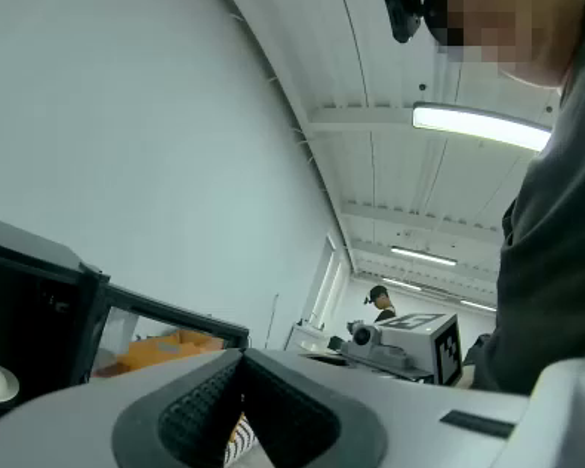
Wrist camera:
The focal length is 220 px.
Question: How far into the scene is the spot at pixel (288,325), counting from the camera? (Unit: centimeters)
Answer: approximately 263.6 cm

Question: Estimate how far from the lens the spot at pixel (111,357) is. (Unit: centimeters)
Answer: approximately 35.8 cm

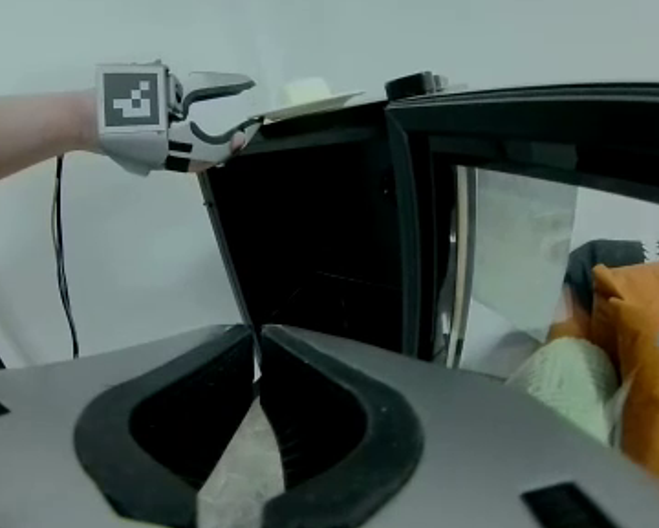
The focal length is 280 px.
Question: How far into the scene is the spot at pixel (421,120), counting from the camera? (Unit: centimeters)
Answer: approximately 14.5 cm

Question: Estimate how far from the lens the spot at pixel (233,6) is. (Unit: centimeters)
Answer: approximately 58.5 cm

